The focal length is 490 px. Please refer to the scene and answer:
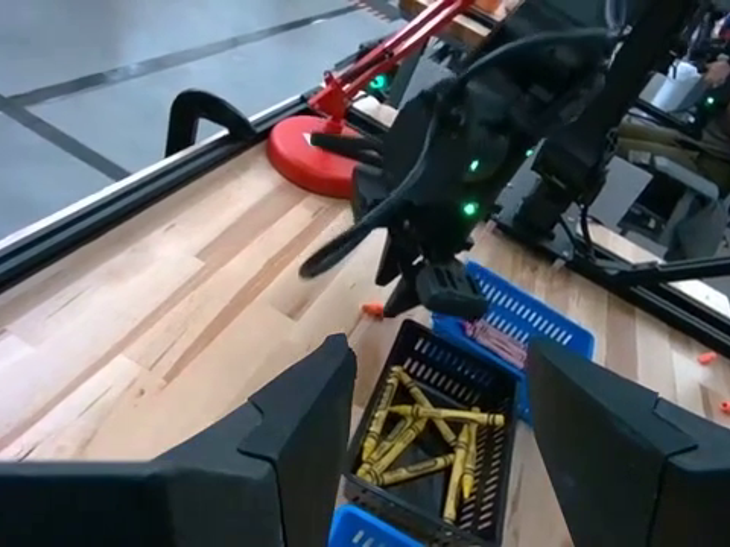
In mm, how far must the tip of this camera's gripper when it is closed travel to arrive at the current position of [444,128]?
221

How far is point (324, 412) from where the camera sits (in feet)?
0.255

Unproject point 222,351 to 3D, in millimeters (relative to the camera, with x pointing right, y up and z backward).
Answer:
(-114, -63, -404)

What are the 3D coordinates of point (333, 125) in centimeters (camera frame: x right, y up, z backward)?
(-3.9, 19.1, -64.0)

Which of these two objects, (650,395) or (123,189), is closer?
(650,395)

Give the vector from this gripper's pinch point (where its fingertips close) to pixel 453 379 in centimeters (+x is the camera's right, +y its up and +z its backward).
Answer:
(6.2, -7.4, -32.4)

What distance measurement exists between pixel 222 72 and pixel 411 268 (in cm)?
264.7

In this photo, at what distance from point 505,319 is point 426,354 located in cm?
12.9

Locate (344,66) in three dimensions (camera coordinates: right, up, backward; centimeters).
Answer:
(-2.4, 25.4, -60.6)

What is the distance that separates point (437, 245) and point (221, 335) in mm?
193

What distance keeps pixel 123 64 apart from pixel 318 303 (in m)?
2.444

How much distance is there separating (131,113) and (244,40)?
1.229 metres

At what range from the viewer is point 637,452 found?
0.063m

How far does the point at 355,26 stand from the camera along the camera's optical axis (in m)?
3.946

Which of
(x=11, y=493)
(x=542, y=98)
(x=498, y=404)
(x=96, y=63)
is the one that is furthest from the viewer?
(x=96, y=63)

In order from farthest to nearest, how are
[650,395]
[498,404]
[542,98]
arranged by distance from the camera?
1. [498,404]
2. [542,98]
3. [650,395]

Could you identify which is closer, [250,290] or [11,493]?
[11,493]

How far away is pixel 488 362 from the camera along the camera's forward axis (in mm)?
416

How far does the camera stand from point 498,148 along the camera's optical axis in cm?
32.2

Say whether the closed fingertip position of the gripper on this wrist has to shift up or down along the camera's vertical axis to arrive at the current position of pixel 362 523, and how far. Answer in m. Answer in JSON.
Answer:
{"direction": "down", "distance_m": 0.128}

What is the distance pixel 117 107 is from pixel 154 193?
195.5 centimetres

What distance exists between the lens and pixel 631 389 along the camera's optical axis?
3.00 inches

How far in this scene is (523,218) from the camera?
66.9 cm

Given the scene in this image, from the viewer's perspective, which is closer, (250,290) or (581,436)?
(581,436)

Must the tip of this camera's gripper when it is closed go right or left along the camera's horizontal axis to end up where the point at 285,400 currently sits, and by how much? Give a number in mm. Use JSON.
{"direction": "left", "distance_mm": 29}

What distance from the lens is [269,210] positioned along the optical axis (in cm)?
55.3

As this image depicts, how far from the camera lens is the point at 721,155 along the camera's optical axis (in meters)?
1.744
